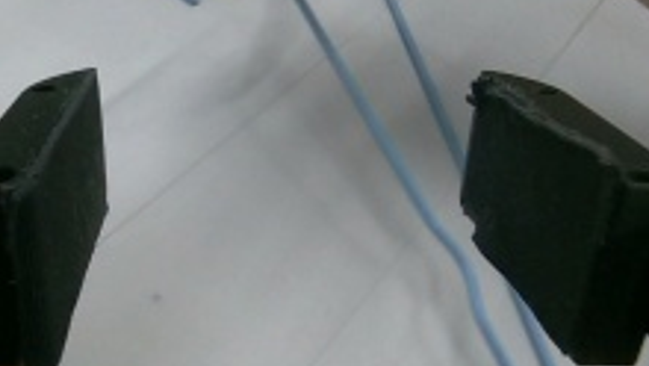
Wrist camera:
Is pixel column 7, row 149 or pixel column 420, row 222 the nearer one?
pixel column 7, row 149
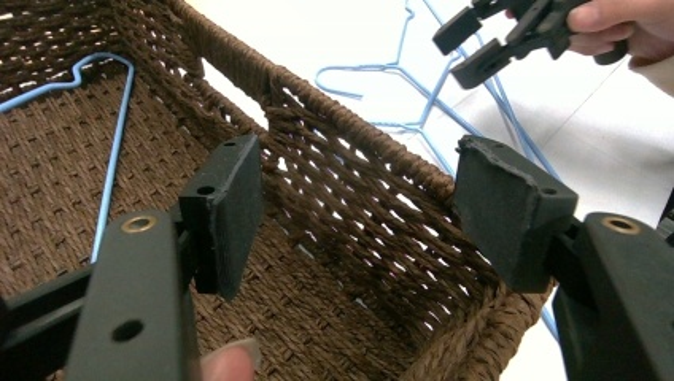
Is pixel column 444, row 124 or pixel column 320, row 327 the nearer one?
pixel column 320, row 327
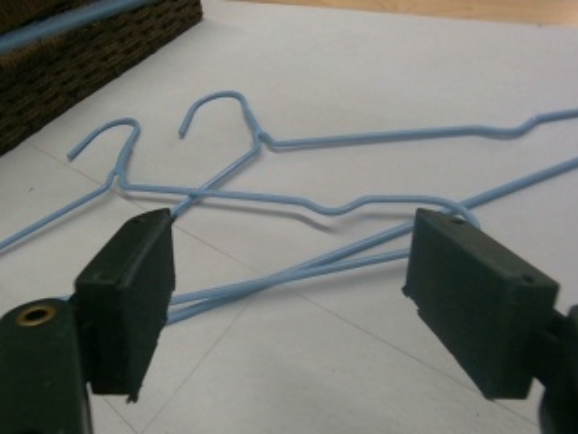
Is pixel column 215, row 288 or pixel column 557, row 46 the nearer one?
pixel column 215, row 288
